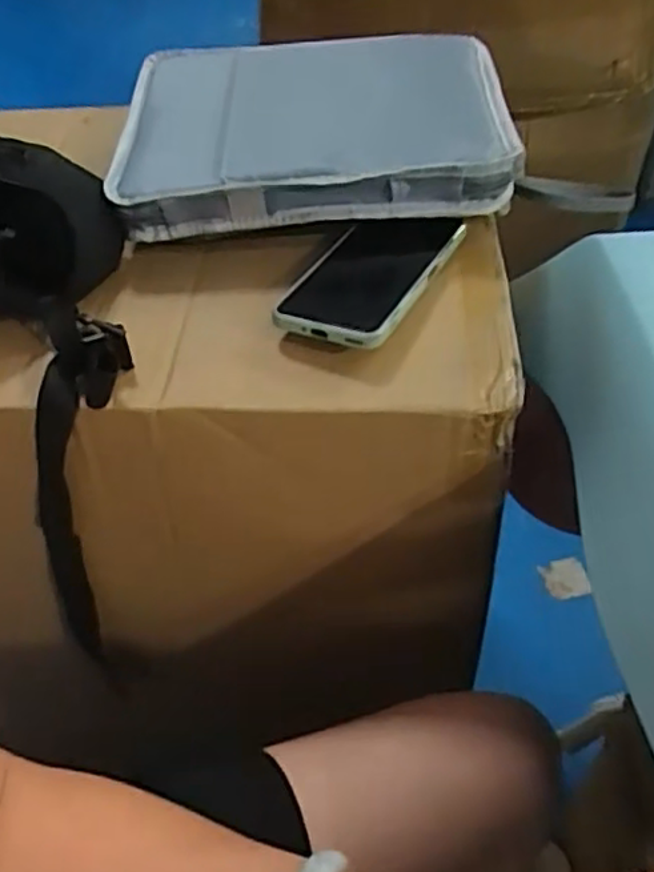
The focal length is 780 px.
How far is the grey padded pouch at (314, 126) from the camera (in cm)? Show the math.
Endpoints: (102, 182), (523, 146)
Actual span ≈ 33.9 cm
Span in pixels = √((523 - 102)² + (182 - 146)²) = 423 px
Depth = focal length · actual span / span in pixels = 780 · 33.9 / 423 = 62.5 cm
